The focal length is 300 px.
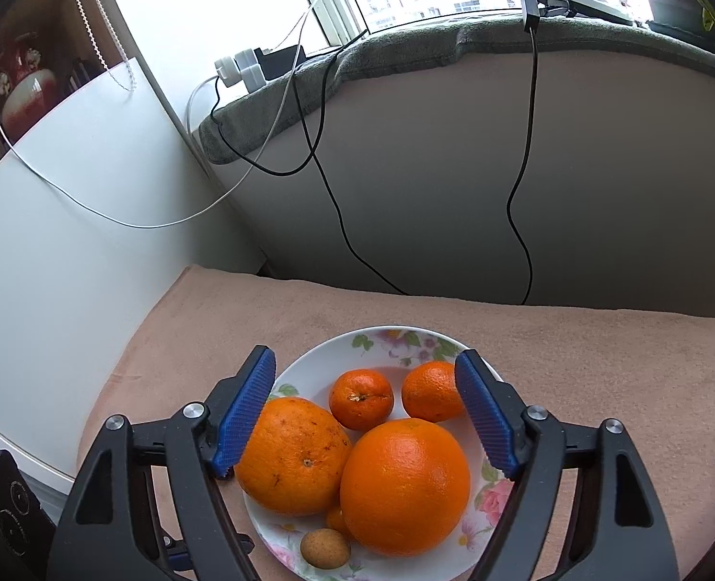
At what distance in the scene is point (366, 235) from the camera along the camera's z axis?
409mm

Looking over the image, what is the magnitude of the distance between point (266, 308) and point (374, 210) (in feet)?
0.594

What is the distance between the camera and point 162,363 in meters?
0.327

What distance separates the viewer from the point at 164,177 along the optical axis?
39.9cm

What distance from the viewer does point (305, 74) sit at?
25.7 cm

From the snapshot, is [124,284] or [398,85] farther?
[124,284]

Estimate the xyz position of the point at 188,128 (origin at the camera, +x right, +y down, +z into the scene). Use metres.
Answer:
(-0.296, -0.276, 0.394)

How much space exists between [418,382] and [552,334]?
112 mm

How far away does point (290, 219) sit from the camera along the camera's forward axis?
46.4 centimetres

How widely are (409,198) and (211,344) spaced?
288 mm

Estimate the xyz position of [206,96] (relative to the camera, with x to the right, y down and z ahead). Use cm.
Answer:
(-28.1, -35.0, 40.2)

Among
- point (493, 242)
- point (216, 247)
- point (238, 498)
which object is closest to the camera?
point (238, 498)

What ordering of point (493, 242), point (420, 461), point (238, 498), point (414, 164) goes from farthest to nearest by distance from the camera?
1. point (493, 242)
2. point (414, 164)
3. point (238, 498)
4. point (420, 461)

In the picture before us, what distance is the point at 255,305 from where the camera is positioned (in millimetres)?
322

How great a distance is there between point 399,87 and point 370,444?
0.287 m

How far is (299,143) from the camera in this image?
1.085 feet

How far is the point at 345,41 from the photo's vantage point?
74.6 centimetres

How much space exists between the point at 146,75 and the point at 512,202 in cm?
59.8

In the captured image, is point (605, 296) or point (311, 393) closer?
point (311, 393)

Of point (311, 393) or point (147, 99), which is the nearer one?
point (311, 393)

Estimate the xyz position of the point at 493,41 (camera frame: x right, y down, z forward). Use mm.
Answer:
(113, -205, 159)

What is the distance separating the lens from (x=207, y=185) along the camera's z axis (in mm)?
477

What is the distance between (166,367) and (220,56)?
581 millimetres
